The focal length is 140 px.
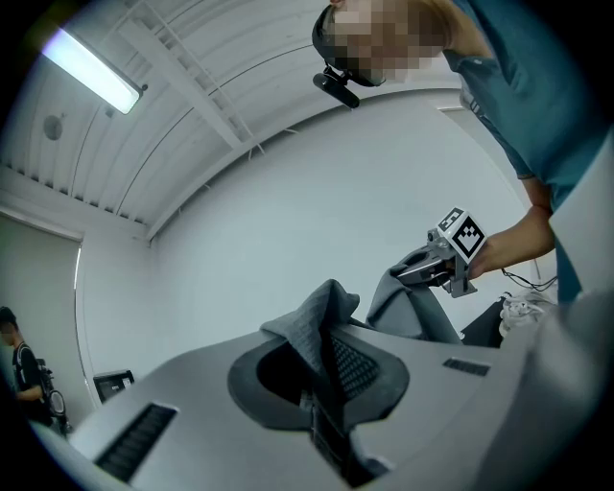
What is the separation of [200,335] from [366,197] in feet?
5.99

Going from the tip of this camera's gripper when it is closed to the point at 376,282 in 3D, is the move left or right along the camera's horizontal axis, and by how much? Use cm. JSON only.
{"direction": "right", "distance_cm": 38.9}

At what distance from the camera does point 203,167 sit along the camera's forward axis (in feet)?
3.86

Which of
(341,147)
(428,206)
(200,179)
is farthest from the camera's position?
(200,179)

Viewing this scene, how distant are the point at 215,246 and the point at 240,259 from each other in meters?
0.33

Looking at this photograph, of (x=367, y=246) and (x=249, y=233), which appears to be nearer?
(x=367, y=246)

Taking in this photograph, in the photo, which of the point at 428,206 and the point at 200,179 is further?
the point at 200,179

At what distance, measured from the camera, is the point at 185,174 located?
119.4 cm

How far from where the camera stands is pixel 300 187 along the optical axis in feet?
3.40

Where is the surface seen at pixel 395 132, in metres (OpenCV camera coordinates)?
(0.729, -0.965, 0.918)

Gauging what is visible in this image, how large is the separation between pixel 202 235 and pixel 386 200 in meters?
1.59

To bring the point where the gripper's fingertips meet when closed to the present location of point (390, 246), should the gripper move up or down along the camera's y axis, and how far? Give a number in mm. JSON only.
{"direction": "up", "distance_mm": 57}

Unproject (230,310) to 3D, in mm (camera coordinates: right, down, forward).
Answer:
(-616, 496, 1015)

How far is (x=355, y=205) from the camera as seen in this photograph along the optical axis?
35.55 inches

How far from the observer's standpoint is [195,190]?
4.046ft

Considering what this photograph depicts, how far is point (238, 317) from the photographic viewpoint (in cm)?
99.1

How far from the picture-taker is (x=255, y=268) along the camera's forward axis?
1.02m

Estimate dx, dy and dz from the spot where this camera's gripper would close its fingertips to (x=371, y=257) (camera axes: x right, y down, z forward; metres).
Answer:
(0.369, 0.006, 0.717)

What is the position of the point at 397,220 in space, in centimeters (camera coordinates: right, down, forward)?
(55.4, -17.2, 81.4)

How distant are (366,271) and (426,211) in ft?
1.84

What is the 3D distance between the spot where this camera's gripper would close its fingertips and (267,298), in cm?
95.1

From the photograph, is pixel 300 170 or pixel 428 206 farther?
pixel 300 170

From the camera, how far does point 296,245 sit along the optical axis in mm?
964

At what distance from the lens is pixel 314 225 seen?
0.96 meters

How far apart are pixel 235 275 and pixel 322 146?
1.27m

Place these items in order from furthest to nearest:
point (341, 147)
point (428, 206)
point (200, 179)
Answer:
point (200, 179) → point (341, 147) → point (428, 206)

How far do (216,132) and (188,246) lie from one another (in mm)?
1164
